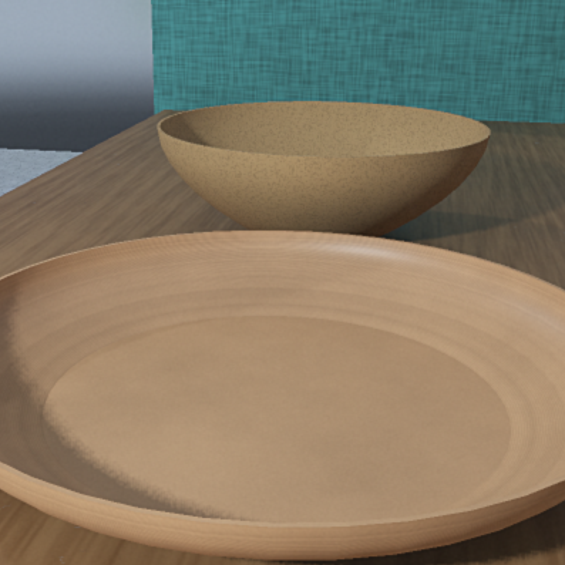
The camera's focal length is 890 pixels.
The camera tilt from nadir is 71 degrees.
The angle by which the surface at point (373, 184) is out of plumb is 25 degrees.
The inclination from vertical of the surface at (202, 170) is 25 degrees.
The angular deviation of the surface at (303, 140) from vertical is 37 degrees.
